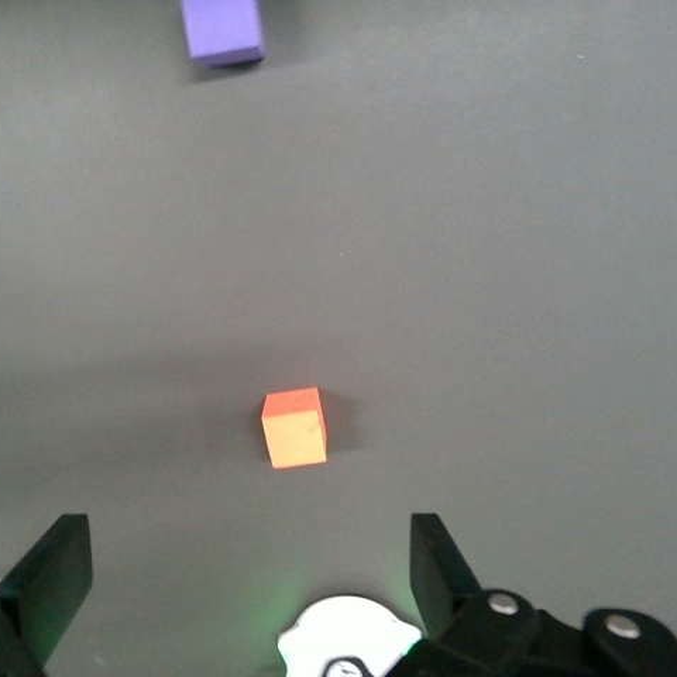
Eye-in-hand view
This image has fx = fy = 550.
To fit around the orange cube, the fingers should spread 6.6 cm.
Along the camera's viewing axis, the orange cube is 58.8 cm out.
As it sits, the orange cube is 5.7 cm tall.
